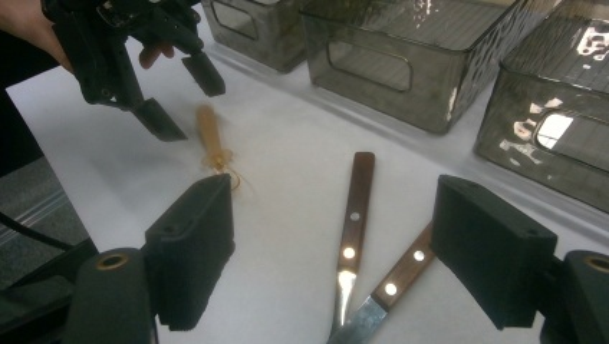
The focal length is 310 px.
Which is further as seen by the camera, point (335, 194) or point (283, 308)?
point (335, 194)

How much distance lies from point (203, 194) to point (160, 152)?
23.6cm

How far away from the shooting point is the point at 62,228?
3.529 feet

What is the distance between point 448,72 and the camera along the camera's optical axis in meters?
0.213

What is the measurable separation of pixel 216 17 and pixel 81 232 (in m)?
1.015

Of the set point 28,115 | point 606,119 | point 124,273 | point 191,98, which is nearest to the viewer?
point 124,273

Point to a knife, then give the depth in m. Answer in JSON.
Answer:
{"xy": [398, 283], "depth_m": 0.178}

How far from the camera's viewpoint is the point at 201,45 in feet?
0.885

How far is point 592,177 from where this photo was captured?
0.185m

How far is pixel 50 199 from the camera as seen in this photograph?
117.6cm

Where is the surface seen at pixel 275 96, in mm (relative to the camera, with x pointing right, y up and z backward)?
(-30, 79, -327)

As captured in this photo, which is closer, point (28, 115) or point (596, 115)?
point (596, 115)

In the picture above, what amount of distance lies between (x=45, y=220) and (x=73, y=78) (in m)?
0.982

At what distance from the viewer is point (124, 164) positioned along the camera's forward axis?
290 millimetres

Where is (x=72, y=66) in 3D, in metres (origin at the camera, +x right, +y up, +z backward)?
(-0.155, 0.071, -0.207)

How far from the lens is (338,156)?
10.19 inches

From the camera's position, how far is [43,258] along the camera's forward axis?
1001 mm

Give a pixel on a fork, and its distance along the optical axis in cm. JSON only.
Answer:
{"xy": [352, 221], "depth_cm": 20.8}

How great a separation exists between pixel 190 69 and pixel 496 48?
0.260 metres
